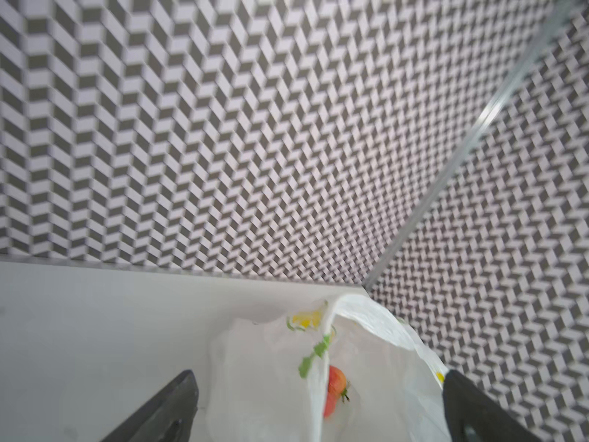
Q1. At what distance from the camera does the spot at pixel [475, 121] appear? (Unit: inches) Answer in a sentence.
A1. Measured from the camera, the spot at pixel [475, 121] is 27.8 inches away.

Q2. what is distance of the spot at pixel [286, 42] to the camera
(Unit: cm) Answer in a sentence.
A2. The spot at pixel [286, 42] lies at roughly 44.7 centimeters from the camera.

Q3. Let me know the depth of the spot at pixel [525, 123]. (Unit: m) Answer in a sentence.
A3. The camera is separated from the spot at pixel [525, 123] by 0.608 meters.

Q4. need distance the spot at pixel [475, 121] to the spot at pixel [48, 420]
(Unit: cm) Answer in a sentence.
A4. The distance separating the spot at pixel [475, 121] and the spot at pixel [48, 420] is roughly 105.3 centimeters.

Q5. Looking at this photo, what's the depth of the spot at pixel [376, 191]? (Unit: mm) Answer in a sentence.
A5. The depth of the spot at pixel [376, 191] is 715 millimeters.

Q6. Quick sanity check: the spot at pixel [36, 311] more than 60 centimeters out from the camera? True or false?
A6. false

